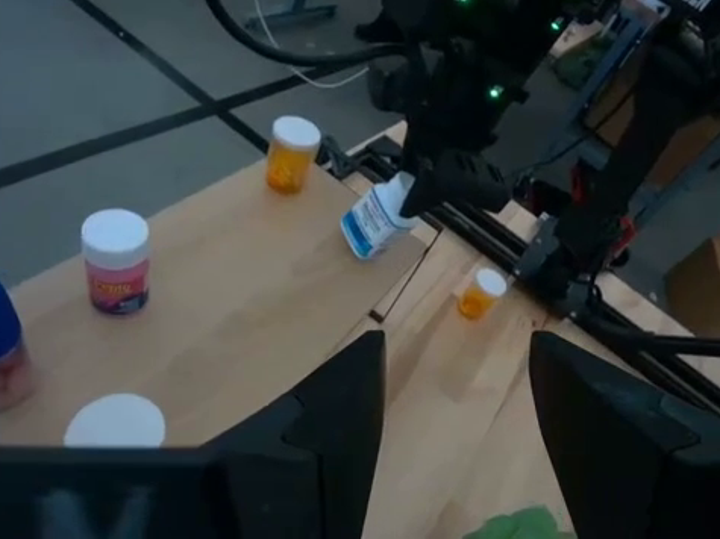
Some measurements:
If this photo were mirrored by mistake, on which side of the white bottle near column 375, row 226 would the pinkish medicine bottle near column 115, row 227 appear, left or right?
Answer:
right
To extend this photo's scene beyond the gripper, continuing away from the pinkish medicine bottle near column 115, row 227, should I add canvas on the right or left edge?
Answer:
right
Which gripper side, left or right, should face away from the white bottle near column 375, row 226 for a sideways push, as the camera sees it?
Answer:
right
